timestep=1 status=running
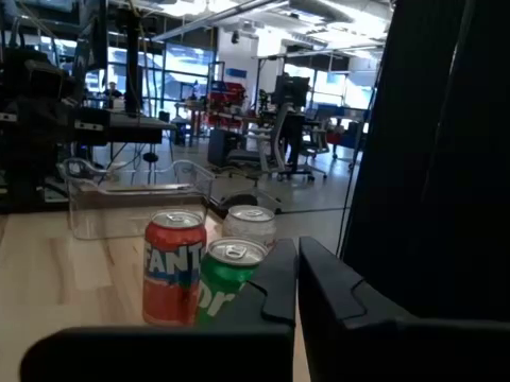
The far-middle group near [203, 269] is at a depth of 30cm.
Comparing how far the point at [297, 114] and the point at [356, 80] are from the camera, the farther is the point at [356, 80].
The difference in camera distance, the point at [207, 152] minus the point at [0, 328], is 412cm.
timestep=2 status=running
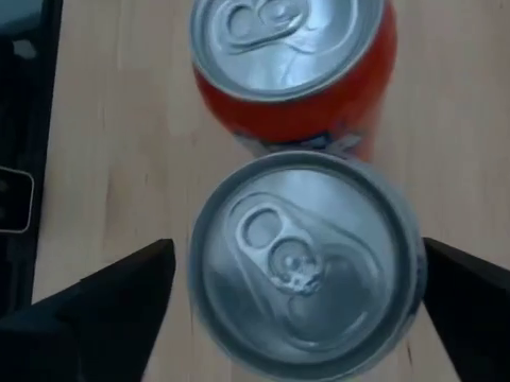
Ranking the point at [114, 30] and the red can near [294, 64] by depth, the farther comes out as the point at [114, 30].
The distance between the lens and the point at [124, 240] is 23cm.
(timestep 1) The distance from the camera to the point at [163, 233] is 34cm.
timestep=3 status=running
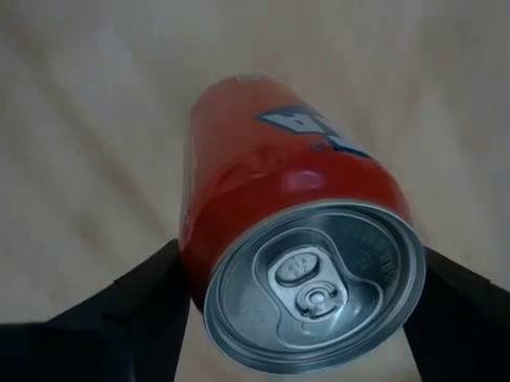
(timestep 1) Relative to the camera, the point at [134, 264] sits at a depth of 51cm.
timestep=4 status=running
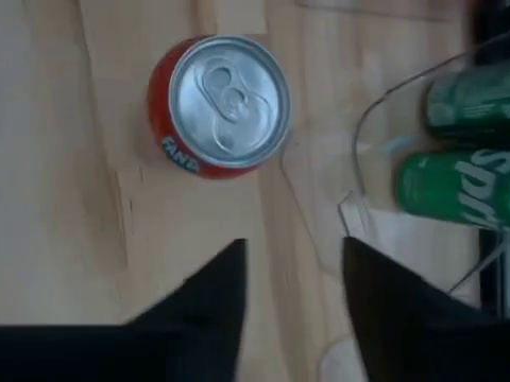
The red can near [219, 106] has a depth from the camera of 14cm.
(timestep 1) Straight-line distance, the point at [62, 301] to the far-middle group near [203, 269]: 22cm.
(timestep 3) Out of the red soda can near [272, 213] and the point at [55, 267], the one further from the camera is the point at [55, 267].
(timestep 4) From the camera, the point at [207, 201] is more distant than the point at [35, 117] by 5cm.
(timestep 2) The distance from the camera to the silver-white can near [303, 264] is 8cm.
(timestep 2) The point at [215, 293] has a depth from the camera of 8cm.
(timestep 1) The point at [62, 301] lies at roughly 40cm from the camera.
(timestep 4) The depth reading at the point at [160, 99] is 14cm.
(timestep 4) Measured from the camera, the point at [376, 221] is 34cm away.
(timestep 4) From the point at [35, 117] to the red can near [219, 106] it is 15cm.
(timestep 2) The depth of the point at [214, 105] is 10cm.
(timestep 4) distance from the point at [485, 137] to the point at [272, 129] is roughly 25cm
